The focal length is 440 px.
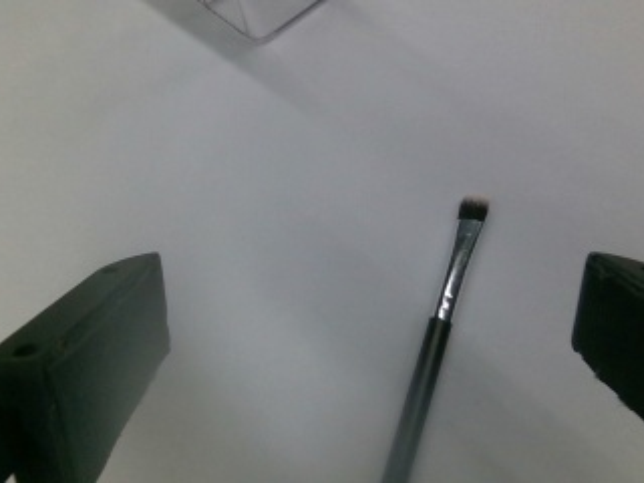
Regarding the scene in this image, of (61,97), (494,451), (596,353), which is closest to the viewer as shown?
(596,353)

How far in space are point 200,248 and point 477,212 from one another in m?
0.11

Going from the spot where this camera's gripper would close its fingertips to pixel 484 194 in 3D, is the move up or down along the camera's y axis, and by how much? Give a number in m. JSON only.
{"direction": "up", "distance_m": 0.025}

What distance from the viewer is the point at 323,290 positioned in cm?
15.8

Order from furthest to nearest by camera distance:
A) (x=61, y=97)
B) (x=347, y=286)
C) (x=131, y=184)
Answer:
(x=61, y=97) → (x=131, y=184) → (x=347, y=286)

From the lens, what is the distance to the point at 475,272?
6.12 inches

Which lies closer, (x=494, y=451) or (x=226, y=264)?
(x=494, y=451)

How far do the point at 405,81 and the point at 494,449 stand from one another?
0.15 metres

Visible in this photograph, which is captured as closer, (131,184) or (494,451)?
(494,451)

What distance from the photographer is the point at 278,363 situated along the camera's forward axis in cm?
14.8

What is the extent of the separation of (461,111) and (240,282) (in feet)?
0.39

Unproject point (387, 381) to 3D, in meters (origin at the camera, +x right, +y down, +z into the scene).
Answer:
(0.021, 0.046, 0.143)

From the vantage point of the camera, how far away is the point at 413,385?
139 mm

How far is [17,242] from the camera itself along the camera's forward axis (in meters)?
0.18

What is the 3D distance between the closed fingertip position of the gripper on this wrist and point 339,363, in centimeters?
4.9

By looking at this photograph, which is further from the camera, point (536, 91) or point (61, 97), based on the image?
point (61, 97)

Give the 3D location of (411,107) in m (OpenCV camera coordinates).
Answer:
(0.039, -0.058, 0.190)

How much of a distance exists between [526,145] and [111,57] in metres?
0.20

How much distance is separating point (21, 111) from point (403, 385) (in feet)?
0.69

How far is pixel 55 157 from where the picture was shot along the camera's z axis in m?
0.19

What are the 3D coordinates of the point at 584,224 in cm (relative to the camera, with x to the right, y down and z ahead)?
(9.7, -0.6, 15.9)

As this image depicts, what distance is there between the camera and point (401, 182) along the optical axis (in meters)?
0.17

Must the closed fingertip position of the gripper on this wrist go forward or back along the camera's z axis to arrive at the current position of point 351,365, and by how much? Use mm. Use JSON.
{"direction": "forward", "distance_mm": 34}

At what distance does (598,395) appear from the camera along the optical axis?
0.441 feet

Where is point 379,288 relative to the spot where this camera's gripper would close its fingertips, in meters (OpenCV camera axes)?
(0.010, 0.010, 0.044)

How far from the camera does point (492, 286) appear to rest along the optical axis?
0.15 m

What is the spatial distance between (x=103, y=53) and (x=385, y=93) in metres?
0.14
